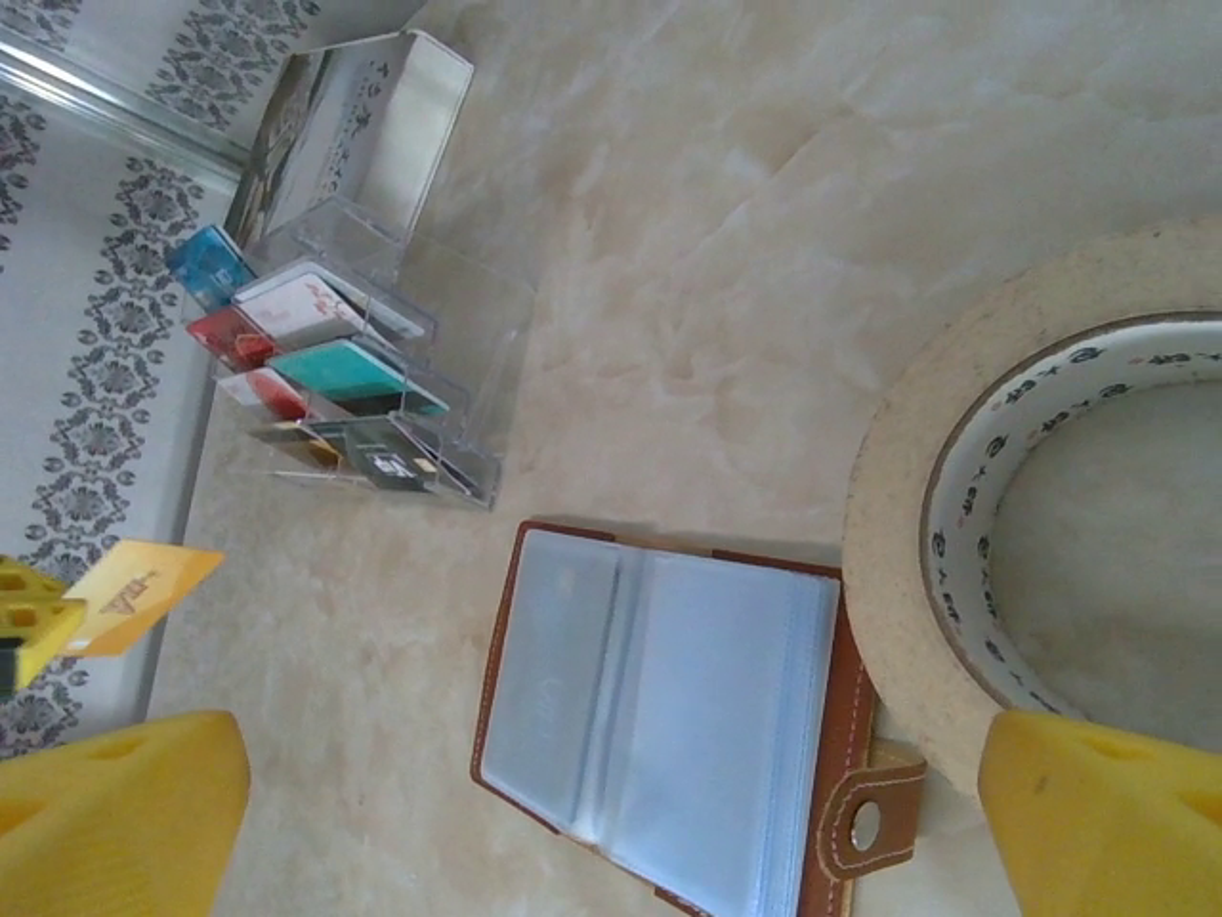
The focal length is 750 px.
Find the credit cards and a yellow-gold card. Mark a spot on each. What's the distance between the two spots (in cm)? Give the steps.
Credit cards: at (354, 373), depth ~ 32.8 cm
Yellow-gold card: at (138, 583), depth ~ 34.5 cm
Difference in the image plane ~ 14.3 cm
Depth difference = 34.5 - 32.8 = 1.7 cm
Straight-line distance = sqrt(difference in the image plane**2 + depth difference**2) = sqrt(14.3**2 + 1.7**2) = 14.4 cm
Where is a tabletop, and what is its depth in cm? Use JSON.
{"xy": [764, 230], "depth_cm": 25.3}
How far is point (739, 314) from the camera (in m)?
0.25
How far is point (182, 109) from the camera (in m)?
0.71
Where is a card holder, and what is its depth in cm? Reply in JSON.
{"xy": [659, 736], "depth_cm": 22.5}
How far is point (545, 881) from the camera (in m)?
0.26
